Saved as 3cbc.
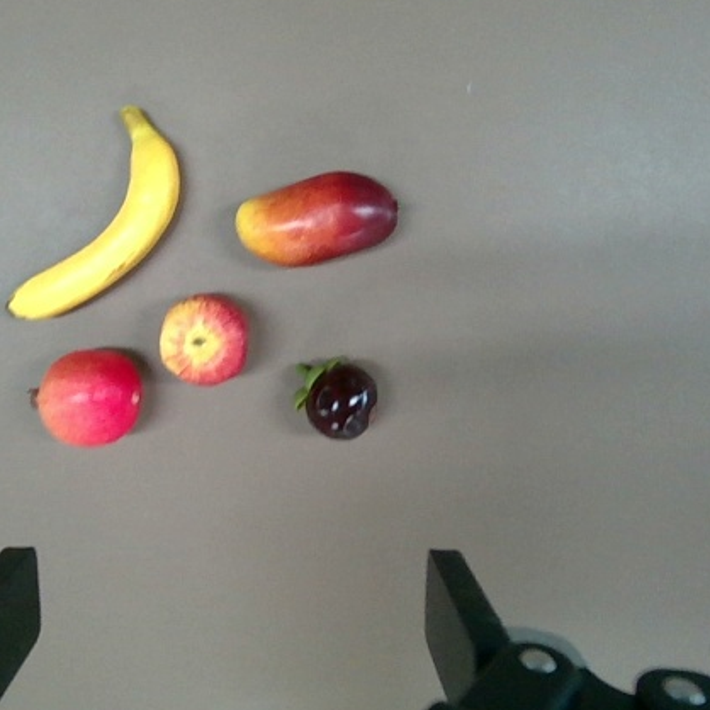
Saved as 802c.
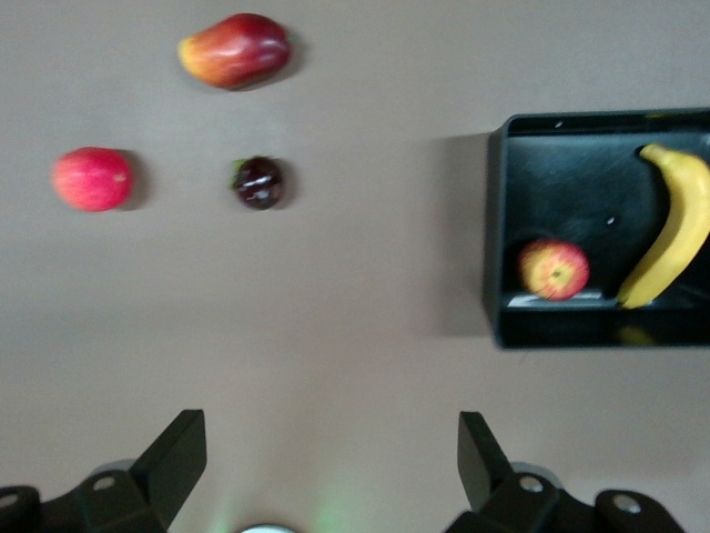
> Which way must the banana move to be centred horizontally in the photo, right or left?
left
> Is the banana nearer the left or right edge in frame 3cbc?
left
